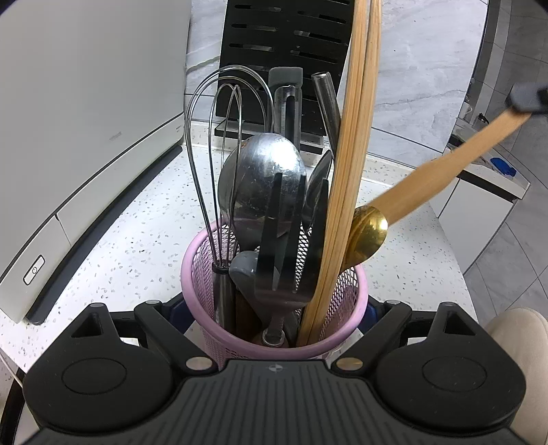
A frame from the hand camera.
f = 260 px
1. Tell me the distance from the viewpoint to point 460,224. Report lengths in centimeters. Just the number.
106.8
2. need distance point 72,109 to point 460,224
Report lengths in centimeters. Just the number.
147.5
3. please estimate depth for point 178,68
Report lengths in centimeters. Just the number.
30.7
4. Tell me the distance between the camera and point 394,357. Report lengths in centimeters. Just the number.
6.3
5. Does the camera see point 233,18 from a shorter distance than point 72,109?
no
6. From this vantage point, how far off is point 476,261? Report lengths in centimeters. Just the number.
116.9
7. Please give distance of point 394,357 from point 476,261. Report lengths in centimeters. Just the number.
163.3
